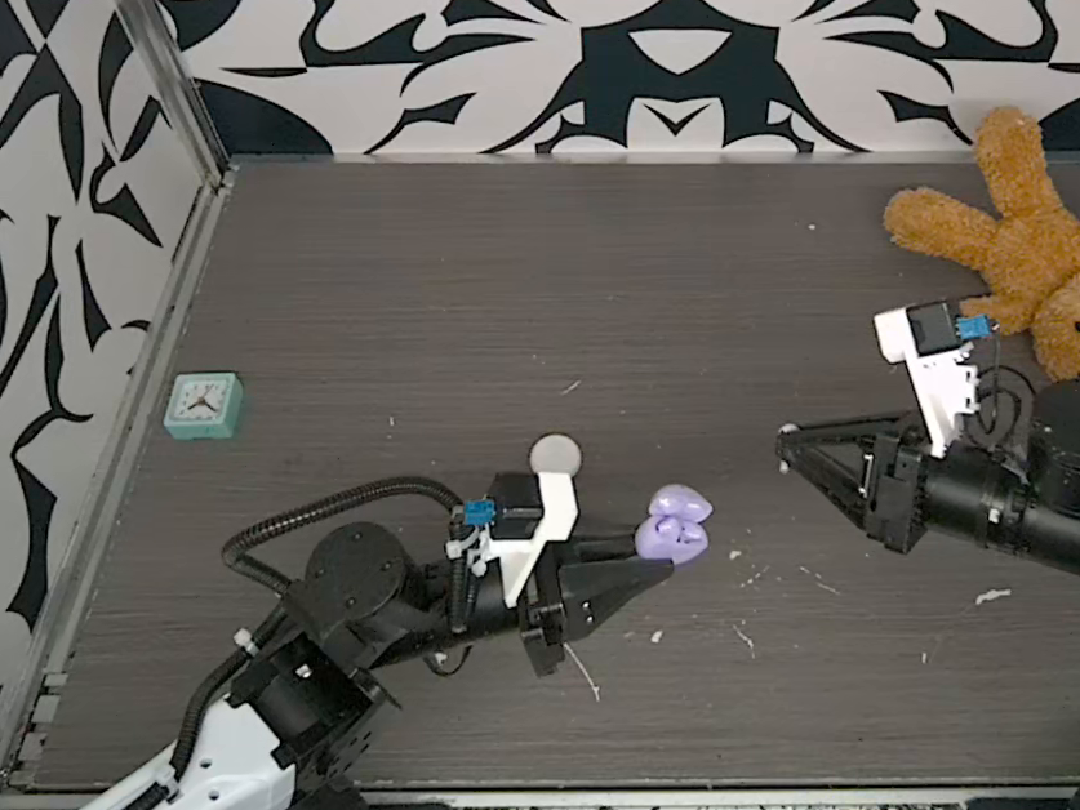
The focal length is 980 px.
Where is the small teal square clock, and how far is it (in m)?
(208, 404), 0.990 m
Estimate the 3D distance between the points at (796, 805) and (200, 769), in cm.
47.5
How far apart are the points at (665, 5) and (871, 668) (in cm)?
72.0
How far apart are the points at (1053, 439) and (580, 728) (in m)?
0.51
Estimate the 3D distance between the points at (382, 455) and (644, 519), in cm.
43.8
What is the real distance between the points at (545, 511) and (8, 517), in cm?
63.2
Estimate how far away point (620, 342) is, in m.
1.08
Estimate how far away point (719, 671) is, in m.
0.85
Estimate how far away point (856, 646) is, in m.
0.86
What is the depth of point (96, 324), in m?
1.04
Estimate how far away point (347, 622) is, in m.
0.55
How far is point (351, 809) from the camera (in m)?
0.66
